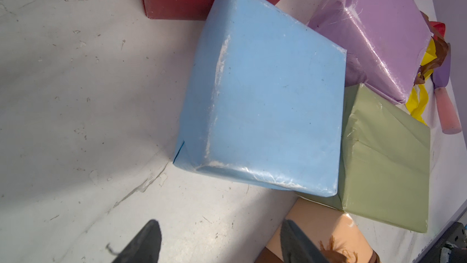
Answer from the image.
In this image, which way should the gripper move vertically to get closer to the lilac box at x=367, y=16? Pick up or down.
(a) up
(b) down
Answer: a
Using the light blue box at x=262, y=113 as the anchor, say whether the lilac box at x=367, y=16 is right or left of it in the image.
(a) left
(b) right
Answer: b
From where the camera sits, is the light blue box at x=262, y=113 closer or farther than the lilac box at x=367, y=16?
(a) closer
(b) farther
Answer: a
Considering only the image's vertical axis, to reach the lilac box at x=367, y=16, which way does the light blue box at x=262, y=113 need to move?
(a) up
(b) down
Answer: a
